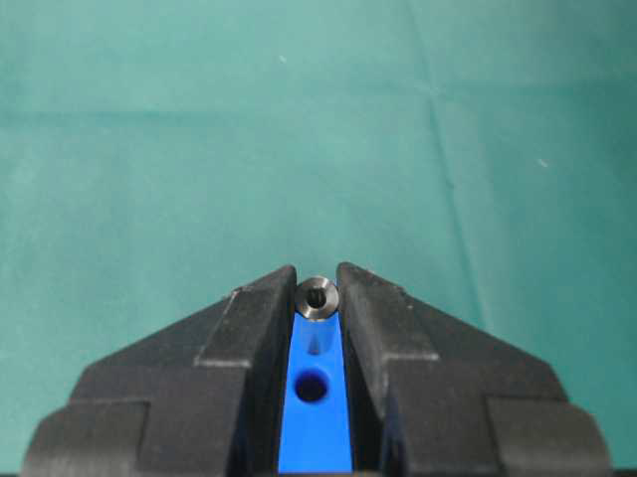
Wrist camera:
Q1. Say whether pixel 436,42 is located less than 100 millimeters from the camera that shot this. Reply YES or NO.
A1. NO

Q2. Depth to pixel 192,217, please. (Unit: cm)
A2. 27.6 centimeters

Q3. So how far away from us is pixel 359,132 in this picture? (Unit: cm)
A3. 29.4 centimeters

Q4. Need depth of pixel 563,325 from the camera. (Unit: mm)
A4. 258 millimeters

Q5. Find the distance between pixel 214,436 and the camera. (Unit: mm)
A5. 71 millimeters

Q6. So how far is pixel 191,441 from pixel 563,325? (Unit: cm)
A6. 21.9 centimeters

